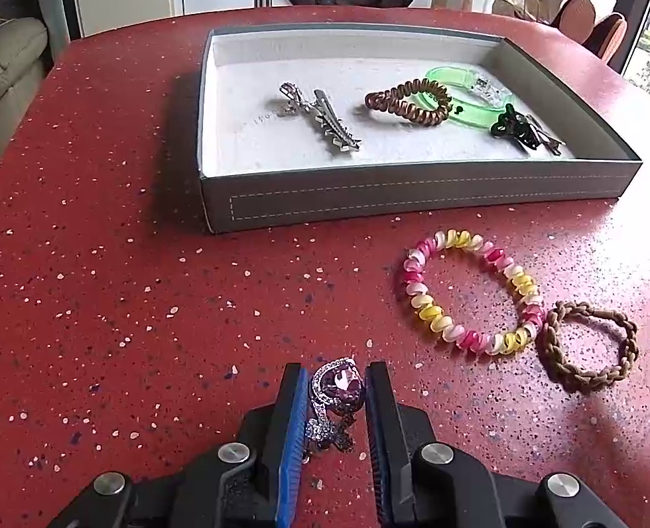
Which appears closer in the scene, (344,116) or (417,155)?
(417,155)

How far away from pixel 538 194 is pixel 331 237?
0.132 metres

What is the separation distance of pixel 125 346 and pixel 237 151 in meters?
0.133

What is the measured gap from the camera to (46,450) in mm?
126

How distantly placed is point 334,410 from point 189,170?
172 mm

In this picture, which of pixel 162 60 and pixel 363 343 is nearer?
pixel 363 343

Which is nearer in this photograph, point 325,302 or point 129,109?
point 325,302

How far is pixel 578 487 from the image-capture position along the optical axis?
0.061m

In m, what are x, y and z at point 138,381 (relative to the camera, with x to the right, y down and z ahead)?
(-0.076, 0.047, 0.149)

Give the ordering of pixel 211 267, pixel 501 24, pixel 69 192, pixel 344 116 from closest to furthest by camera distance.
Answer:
pixel 211 267 < pixel 69 192 < pixel 344 116 < pixel 501 24

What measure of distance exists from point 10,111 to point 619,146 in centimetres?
101.9

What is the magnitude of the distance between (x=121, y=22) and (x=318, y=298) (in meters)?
1.060

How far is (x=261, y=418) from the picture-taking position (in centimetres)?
9.6

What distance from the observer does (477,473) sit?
69 millimetres

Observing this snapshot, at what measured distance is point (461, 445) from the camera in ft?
0.456

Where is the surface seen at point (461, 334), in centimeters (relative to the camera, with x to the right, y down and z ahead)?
(5.7, 2.9, 16.3)

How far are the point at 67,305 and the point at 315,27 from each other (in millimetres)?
291

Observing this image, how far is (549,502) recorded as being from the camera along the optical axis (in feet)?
0.195

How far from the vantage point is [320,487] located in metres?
0.128

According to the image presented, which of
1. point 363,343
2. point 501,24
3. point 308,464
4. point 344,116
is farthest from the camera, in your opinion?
point 501,24

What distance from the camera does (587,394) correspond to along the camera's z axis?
0.499ft

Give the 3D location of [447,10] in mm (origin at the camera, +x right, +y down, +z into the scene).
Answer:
(177, -375, 502)

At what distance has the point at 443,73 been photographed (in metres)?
0.305
